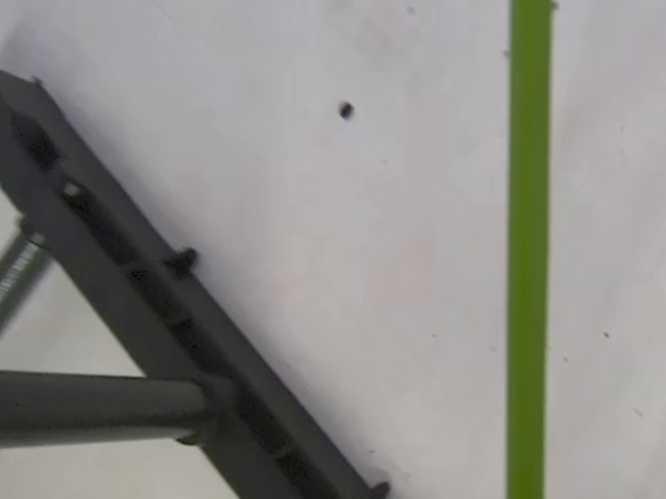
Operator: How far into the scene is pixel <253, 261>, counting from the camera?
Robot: 253 millimeters, roughly.
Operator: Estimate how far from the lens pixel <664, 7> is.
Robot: Roughly 197 millimeters.
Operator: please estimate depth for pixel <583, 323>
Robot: I'd say 190 millimeters.
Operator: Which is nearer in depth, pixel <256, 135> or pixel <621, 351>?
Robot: Pixel <621, 351> is nearer.
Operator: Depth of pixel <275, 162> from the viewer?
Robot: I'd estimate 257 millimeters.
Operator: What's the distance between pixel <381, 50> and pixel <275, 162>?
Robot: It's about 50 millimeters.
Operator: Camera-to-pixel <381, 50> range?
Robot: The depth is 244 millimeters.
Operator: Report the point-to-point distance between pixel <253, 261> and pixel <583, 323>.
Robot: Looks like 116 millimeters.
